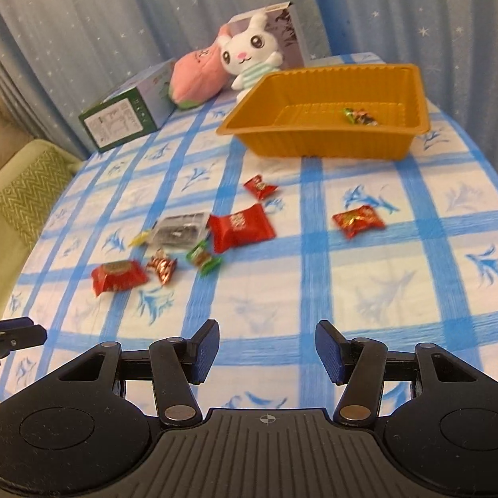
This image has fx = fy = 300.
Prompt: Across, is the red candy bigger than 39 millimetres?
Response: no

Prompt: Estimate how far from the lens the red candy is. [millimetres]
Response: 285

